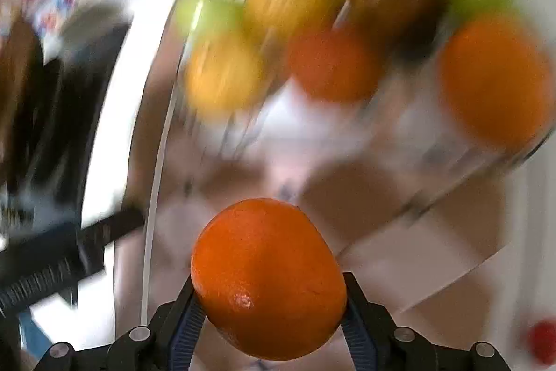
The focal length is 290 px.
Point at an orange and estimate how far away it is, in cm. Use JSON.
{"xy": [268, 283], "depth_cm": 8.6}
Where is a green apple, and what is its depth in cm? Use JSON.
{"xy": [198, 15], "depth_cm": 16.4}
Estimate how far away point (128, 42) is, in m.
0.309
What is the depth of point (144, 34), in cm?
29.4
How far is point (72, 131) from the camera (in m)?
0.333
